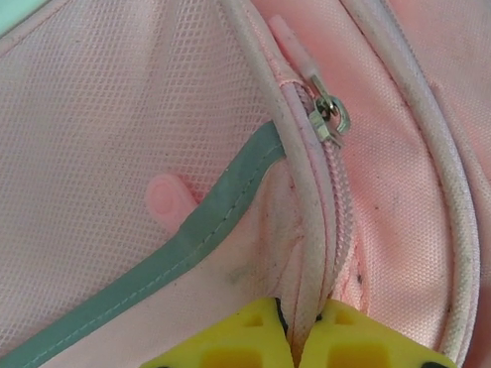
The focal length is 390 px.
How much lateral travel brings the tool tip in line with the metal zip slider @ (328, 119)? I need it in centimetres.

Right 0.7 cm.

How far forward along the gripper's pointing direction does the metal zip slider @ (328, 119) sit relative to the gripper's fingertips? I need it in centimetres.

1.8 cm.

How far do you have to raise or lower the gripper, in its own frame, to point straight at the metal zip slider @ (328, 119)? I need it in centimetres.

Up 4.5 cm.

